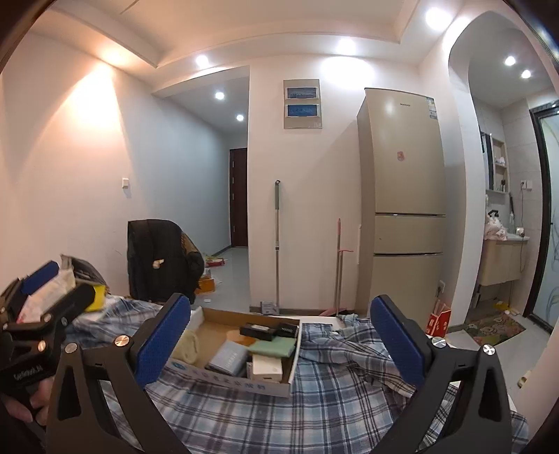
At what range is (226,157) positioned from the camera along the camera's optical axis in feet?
14.03

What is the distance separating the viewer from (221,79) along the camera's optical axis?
1.82 meters

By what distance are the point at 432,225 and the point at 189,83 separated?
8.610 ft

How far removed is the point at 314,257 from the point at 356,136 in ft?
3.51

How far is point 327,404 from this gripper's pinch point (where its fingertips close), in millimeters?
252

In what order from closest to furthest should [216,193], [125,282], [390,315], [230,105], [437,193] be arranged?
[390,315] → [437,193] → [125,282] → [230,105] → [216,193]

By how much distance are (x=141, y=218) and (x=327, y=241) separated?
1919mm

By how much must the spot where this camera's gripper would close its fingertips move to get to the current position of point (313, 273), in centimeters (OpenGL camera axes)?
(28.8, -29.6, -162.5)

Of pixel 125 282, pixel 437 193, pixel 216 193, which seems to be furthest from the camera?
pixel 216 193

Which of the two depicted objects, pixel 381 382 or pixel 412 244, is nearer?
pixel 381 382

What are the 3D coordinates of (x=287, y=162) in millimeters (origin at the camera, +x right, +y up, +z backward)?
(69, 578, -1683)

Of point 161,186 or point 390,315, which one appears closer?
point 390,315

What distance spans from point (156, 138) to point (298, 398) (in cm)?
273.9

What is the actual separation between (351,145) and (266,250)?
1131mm

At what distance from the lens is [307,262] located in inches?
68.94

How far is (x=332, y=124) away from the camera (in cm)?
157.0

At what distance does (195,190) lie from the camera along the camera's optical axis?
10.387 ft

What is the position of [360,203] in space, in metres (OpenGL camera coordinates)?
(0.655, 0.236, -1.622)

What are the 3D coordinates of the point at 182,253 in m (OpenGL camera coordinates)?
(-0.717, -0.151, -1.479)

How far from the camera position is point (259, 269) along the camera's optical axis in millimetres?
1835

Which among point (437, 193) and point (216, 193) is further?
point (216, 193)

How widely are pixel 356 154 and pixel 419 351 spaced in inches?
69.13

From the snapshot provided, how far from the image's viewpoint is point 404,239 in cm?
114.6

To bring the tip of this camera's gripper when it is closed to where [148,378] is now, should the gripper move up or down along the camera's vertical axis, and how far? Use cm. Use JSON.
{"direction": "down", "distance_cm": 2.1}

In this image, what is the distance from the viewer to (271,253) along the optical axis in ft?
5.89

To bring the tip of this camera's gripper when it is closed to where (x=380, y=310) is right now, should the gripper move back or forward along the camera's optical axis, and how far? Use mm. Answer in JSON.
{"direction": "back", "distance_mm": 32}

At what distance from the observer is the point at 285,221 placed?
5.723 feet
